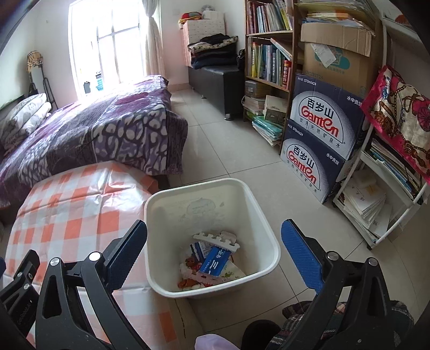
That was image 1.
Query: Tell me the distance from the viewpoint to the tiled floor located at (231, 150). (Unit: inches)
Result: Roughly 36.4 inches from the viewpoint.
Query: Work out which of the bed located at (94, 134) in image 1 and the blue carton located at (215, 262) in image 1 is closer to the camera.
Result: Looks like the blue carton.
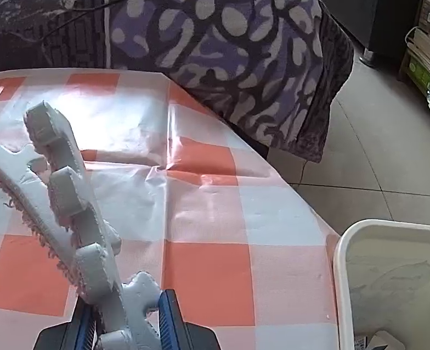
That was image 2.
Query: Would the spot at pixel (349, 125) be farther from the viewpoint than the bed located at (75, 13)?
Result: Yes
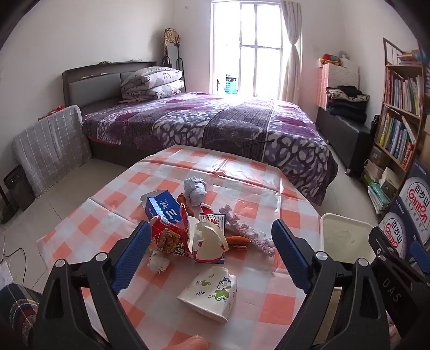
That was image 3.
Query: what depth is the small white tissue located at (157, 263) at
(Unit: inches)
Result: The camera is 9.5 inches from the small white tissue located at (157, 263).
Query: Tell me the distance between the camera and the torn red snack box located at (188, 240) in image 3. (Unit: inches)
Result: 9.6 inches, roughly.
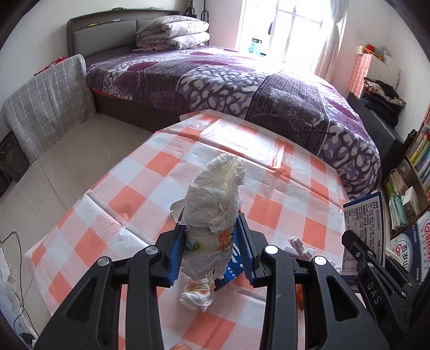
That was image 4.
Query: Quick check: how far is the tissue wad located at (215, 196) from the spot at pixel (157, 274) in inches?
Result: That's roughly 2.1 inches.
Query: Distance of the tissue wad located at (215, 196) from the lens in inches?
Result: That's 3.8 inches.
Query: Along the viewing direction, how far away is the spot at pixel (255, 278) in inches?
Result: The spot at pixel (255, 278) sits about 2.4 inches away.
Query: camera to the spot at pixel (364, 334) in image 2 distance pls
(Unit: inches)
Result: I'd estimate 14.5 inches.
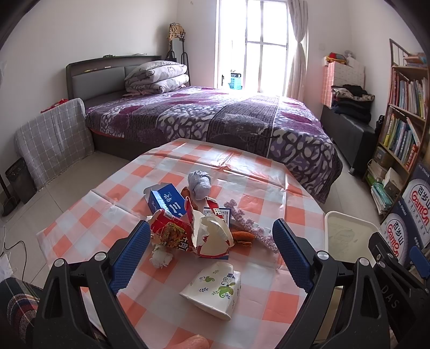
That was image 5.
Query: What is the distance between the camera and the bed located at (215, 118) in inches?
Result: Around 26.7 inches.
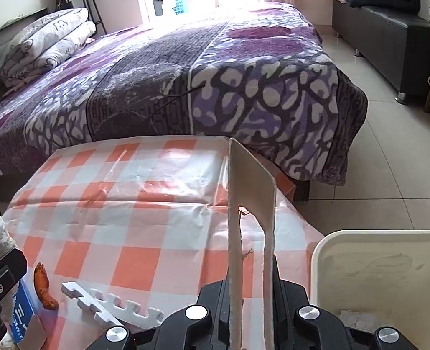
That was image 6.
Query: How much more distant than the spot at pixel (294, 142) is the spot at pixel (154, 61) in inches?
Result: The spot at pixel (154, 61) is 5.6 inches farther back.
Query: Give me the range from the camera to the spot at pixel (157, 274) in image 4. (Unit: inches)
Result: Around 2.5 inches.
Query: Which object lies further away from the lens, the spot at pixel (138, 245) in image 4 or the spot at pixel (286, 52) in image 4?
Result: Looks like the spot at pixel (286, 52) in image 4.
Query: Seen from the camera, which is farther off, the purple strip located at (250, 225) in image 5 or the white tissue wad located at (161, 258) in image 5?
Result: The purple strip lies farther out.
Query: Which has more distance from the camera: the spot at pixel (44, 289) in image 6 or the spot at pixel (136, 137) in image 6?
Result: I'd go with the spot at pixel (136, 137) in image 6.
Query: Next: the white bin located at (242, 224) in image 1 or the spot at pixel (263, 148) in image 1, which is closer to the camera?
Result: The white bin located at (242, 224) in image 1 is the nearer one.
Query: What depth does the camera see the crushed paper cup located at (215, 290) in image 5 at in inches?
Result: Approximately 7.5 inches.
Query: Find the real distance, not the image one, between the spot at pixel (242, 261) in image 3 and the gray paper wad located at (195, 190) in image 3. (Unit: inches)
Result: approx 7.7 inches
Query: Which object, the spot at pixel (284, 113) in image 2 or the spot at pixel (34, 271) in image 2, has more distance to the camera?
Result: The spot at pixel (284, 113) in image 2 lies farther out.
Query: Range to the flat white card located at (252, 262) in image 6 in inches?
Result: About 10.1 inches from the camera.
